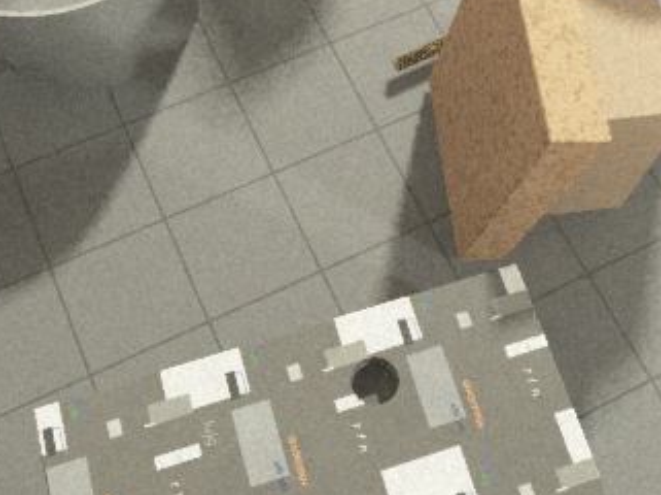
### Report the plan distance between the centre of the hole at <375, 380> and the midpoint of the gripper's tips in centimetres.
about 6 cm

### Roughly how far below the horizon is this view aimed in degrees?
about 69 deg

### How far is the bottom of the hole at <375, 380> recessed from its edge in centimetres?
about 1 cm

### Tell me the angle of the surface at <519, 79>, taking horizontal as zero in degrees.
about 80 deg

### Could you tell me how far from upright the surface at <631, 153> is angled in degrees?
about 0 deg

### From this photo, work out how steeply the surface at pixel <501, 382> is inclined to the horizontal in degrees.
about 0 deg

